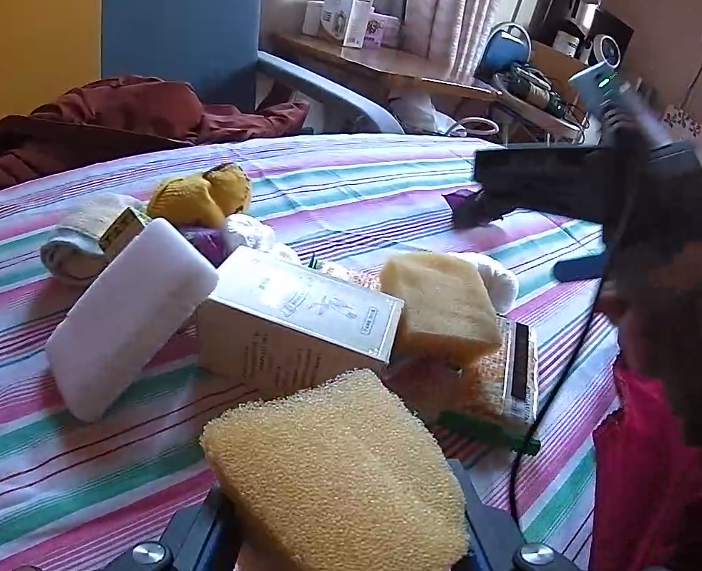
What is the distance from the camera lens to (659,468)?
21.8cm

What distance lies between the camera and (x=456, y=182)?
1.767 ft

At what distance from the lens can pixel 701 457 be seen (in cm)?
19.1

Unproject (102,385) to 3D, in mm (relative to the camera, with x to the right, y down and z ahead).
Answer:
(-114, 42, 175)

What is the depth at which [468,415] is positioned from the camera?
0.746 ft

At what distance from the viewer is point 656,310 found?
0.537 ft

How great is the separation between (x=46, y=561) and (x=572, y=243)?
579 mm

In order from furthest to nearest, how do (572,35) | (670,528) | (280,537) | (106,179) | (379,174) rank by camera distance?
(572,35), (379,174), (106,179), (670,528), (280,537)

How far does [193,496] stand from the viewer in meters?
0.168

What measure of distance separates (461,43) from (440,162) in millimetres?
1126

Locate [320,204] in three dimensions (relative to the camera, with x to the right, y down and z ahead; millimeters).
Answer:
(-28, -76, 405)

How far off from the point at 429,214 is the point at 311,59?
0.867 metres

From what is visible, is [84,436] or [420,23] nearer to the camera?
[84,436]

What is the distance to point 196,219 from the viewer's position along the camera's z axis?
0.290m

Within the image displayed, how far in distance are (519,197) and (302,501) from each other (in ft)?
0.623

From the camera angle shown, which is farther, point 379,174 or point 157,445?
point 379,174

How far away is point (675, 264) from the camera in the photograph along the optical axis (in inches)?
6.05
